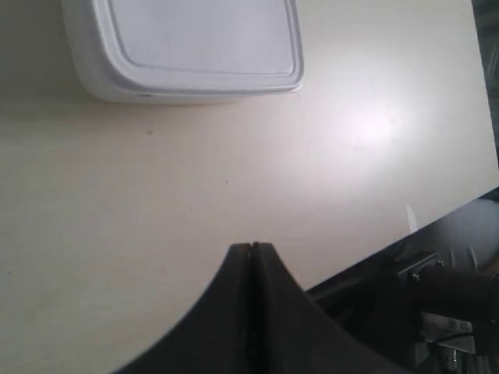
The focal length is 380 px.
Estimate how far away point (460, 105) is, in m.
0.73
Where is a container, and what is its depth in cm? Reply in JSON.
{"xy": [188, 47], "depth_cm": 26.7}
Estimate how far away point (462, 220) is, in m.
0.69
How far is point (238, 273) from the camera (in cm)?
9.5
